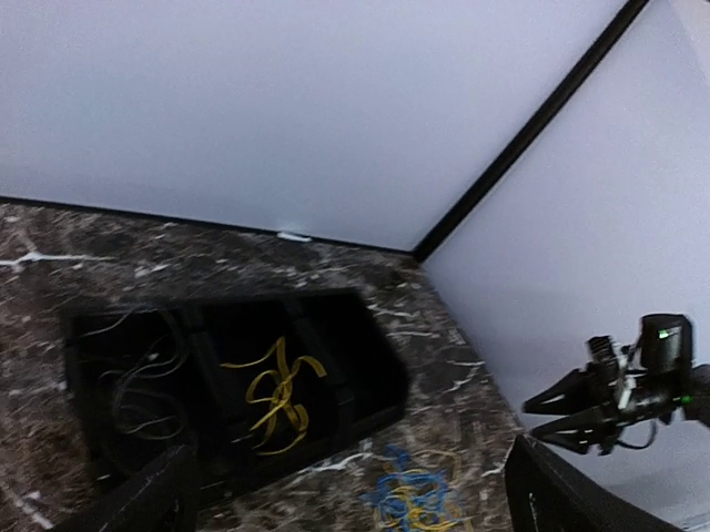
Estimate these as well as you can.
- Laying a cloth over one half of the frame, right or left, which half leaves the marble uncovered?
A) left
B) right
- B)
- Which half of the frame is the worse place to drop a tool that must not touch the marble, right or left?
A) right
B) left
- B)
